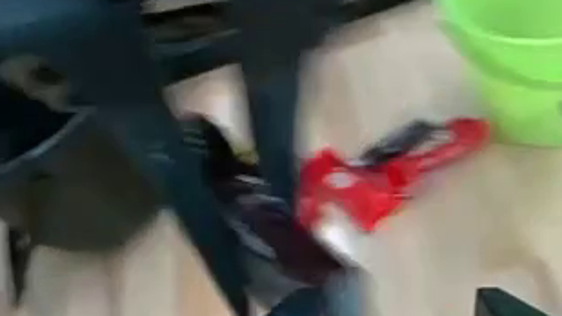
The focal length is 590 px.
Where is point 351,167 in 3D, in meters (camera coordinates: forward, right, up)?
(0.454, 0.055, -0.008)

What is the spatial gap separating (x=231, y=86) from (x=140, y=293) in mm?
220

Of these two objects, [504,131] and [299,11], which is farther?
[504,131]

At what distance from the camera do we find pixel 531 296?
1.161 ft

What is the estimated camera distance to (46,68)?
0.404ft

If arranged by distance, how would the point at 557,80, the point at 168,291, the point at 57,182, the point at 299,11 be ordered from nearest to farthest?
the point at 299,11 → the point at 557,80 → the point at 57,182 → the point at 168,291

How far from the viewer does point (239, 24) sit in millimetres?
123

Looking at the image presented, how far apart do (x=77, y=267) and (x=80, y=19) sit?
42.4 cm

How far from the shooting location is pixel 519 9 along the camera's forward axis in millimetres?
459

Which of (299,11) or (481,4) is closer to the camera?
(299,11)

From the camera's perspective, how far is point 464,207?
41.3 cm

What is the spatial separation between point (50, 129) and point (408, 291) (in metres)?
0.35

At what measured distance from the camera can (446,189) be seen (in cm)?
42.8

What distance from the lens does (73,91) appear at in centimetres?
12.5

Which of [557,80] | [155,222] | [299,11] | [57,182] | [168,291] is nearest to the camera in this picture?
[299,11]

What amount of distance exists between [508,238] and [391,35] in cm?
24.6

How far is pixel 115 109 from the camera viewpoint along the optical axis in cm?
12.6

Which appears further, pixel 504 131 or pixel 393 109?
pixel 393 109

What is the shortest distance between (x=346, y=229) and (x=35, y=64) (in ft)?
1.10

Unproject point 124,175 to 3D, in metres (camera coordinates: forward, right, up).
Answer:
(0.452, -0.113, -0.014)

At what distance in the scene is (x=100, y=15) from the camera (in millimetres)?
121

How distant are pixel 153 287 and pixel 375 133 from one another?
8.46 inches

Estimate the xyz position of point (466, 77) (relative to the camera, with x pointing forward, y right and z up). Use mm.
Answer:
(494, 157, 68)
